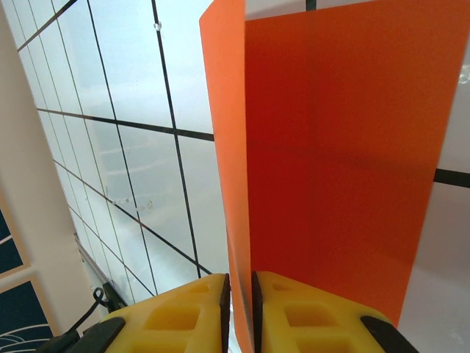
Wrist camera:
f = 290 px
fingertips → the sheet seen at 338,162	5 centimetres
